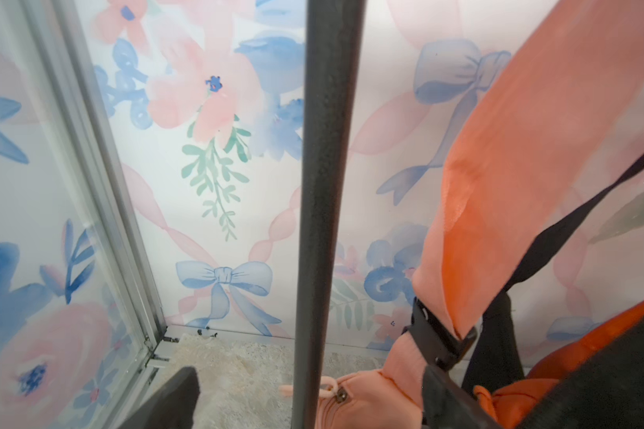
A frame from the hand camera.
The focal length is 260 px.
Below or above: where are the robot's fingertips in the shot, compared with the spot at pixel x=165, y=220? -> below
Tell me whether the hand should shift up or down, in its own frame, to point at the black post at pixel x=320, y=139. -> up
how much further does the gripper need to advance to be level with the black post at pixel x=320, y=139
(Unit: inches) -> approximately 0.7 inches
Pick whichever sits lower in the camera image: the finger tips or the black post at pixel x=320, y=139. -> the finger tips
